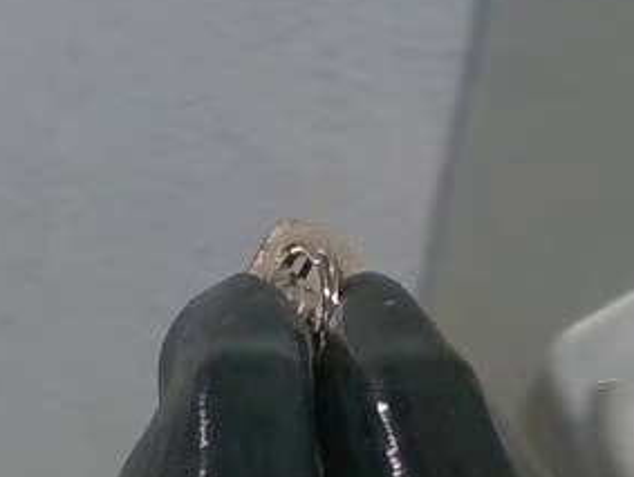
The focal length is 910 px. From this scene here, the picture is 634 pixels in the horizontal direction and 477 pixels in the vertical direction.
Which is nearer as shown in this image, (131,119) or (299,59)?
(299,59)

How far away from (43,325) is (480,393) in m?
0.205

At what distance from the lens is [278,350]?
75mm

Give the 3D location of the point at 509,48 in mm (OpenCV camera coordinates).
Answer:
(32, -32, 157)

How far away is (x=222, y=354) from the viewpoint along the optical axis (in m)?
0.073

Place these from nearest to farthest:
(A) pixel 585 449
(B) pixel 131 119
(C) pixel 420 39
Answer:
(A) pixel 585 449 < (C) pixel 420 39 < (B) pixel 131 119

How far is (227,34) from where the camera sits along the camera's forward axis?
0.214 metres

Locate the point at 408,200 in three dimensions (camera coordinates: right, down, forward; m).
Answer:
(0.017, -0.007, 0.169)

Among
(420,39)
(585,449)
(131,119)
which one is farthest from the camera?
(131,119)

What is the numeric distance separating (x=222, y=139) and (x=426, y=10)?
59 millimetres

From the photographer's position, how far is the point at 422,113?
0.170 metres

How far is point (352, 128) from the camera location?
0.598 feet

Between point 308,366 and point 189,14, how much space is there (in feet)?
0.540

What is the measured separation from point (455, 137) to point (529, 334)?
3.9 centimetres

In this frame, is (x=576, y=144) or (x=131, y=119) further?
(x=131, y=119)

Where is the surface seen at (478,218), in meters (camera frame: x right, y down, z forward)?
(0.027, -0.003, 0.157)

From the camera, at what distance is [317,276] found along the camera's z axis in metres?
0.104

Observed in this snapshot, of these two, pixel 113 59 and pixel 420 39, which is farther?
pixel 113 59

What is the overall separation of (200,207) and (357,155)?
49 mm

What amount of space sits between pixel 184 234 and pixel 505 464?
15.6cm

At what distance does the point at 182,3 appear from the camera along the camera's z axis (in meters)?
0.228

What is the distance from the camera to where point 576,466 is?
13.6cm

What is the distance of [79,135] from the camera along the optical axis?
0.838 feet
